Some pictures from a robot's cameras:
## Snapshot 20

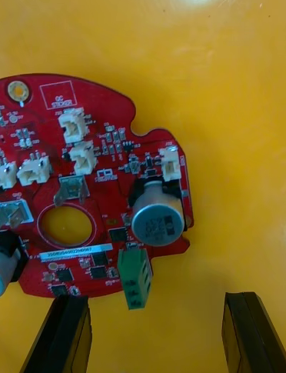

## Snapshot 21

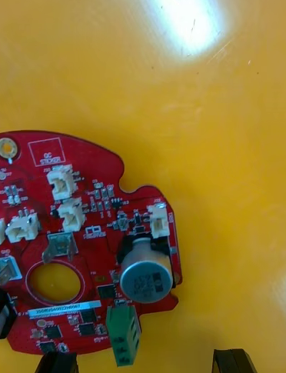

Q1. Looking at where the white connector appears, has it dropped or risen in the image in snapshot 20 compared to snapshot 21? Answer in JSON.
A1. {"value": "risen"}

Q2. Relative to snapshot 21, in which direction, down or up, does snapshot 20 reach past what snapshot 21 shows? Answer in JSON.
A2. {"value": "down"}

